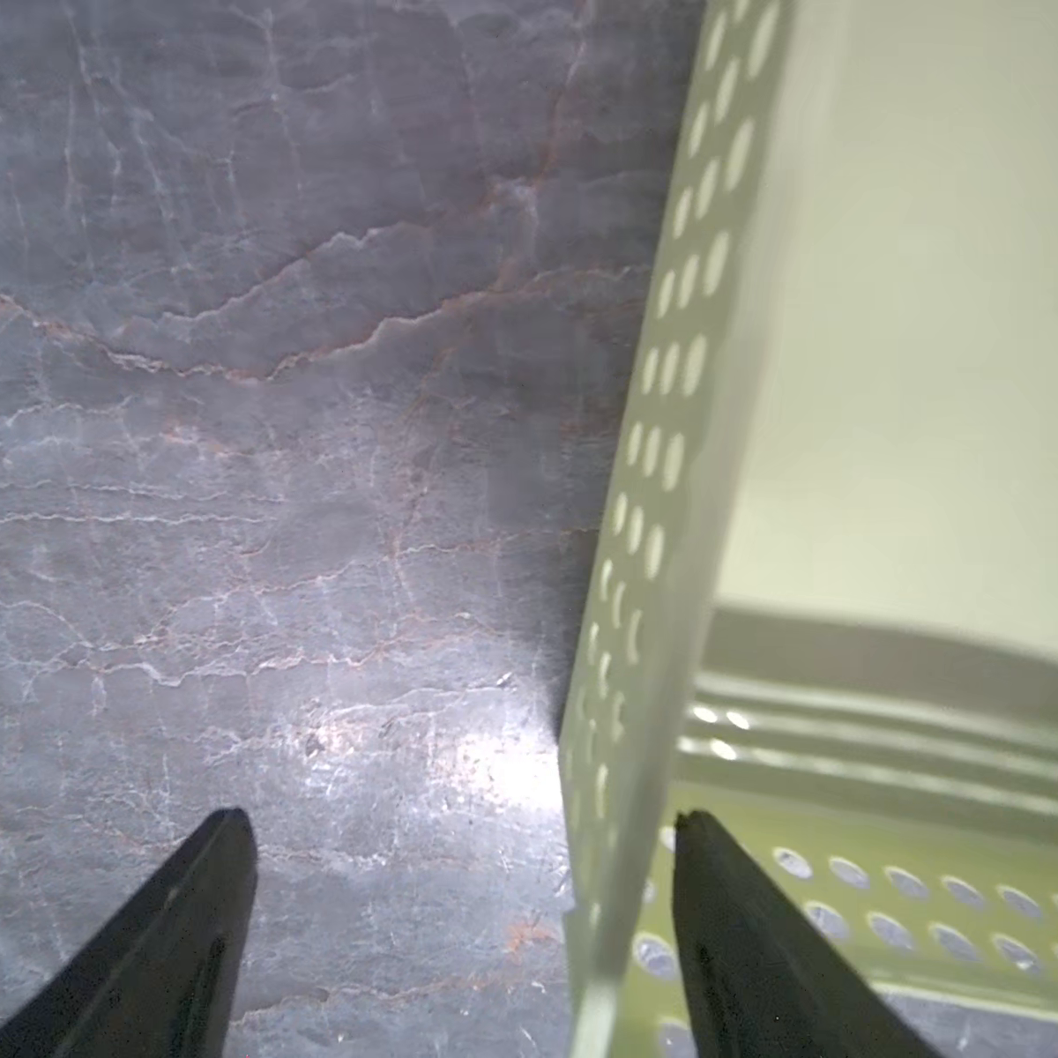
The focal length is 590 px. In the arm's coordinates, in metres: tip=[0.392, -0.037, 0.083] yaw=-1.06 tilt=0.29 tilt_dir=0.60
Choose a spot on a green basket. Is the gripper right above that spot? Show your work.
Green basket: at (1025, 824)
Spot straight below the gripper: (459, 655)
Gap right in the image ~ 0.159 m
Gap up in the image ~ -0.046 m
Image right, in the arm's axes = (cos(yaw), sin(yaw)) = (cos(-1.06), sin(-1.06)) = (0.489, -0.872)
Image up, in the arm's axes = (-sin(yaw), cos(yaw)) = (0.872, 0.489)
Move = gap right * image right + gap up * image up = 0.159 * (0.489, -0.872) + (-0.046) * (0.872, 0.489) = (0.038, -0.161) m
Target = tip + move = (0.392, -0.037) + (0.038, -0.161) = (0.430, -0.198) m
Length of the move = sqrt(0.038**2 + (-0.161)**2) = 0.165 m
Lined up (within 0.02 m)? 0.165 >= 0.02, so no
